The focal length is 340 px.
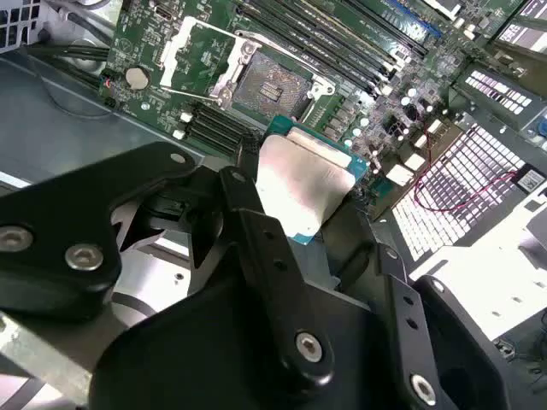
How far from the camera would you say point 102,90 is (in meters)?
0.320

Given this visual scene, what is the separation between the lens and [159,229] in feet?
0.335

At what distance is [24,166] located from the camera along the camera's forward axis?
0.230 meters

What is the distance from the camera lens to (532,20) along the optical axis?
0.264 metres

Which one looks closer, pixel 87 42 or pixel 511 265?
pixel 87 42

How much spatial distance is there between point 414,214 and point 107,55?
1.058 feet

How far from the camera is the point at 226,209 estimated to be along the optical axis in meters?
0.095

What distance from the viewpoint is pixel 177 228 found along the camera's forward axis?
105 mm

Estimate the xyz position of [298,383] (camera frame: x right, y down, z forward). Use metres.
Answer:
(0.004, 0.030, 0.056)

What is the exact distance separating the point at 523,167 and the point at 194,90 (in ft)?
0.892

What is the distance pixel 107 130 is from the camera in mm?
304

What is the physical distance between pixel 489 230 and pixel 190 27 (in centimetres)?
25.4

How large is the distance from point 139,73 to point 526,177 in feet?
1.032

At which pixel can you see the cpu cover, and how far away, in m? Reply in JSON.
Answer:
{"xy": [169, 53], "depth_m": 0.257}

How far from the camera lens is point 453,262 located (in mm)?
251

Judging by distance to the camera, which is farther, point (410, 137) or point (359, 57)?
point (410, 137)

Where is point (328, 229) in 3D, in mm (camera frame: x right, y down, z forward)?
(26, 12, 154)

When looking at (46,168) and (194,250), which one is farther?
(46,168)
